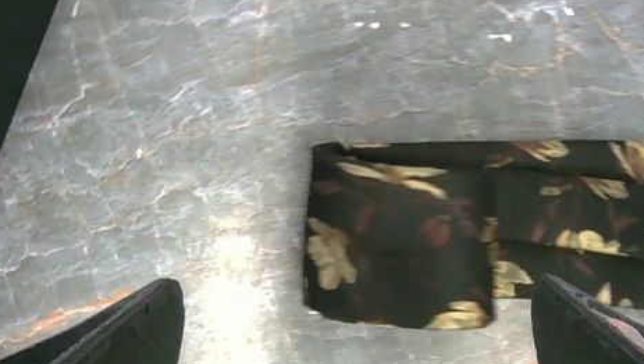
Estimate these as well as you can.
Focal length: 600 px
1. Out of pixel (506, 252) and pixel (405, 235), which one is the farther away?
pixel (506, 252)
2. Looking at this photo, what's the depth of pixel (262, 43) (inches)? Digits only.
11.0
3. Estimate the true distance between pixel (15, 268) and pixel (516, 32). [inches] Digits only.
9.9
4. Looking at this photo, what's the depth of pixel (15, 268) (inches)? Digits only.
11.0
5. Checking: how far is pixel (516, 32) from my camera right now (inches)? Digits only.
10.8
